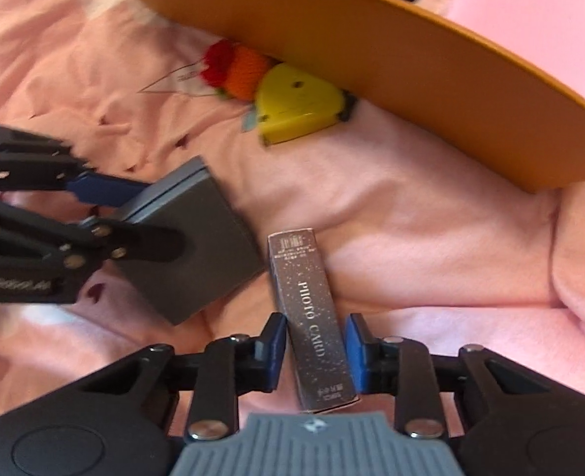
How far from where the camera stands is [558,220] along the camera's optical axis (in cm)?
15.3

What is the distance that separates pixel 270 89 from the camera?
0.222m

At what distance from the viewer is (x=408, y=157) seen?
189mm

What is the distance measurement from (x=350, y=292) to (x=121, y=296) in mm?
137

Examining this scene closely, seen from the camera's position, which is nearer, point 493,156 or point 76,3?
point 493,156

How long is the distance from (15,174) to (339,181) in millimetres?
183

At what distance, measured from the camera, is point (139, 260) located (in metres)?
0.173

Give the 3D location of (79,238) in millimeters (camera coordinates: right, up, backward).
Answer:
(-90, 0, -138)

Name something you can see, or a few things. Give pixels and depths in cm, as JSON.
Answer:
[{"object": "grey case", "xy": [195, 239], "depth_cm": 19.6}]

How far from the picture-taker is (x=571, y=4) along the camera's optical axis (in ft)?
0.365

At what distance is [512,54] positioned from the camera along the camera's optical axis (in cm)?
7.3

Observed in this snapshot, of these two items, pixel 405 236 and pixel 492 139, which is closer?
pixel 492 139

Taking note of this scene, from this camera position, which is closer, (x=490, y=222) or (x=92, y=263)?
(x=92, y=263)

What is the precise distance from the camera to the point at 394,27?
0.315 ft

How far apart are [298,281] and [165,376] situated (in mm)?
84

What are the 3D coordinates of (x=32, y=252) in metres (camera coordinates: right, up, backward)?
(-0.099, -0.006, -0.115)

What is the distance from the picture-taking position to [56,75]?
9.55 inches

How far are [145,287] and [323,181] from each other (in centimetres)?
11.6
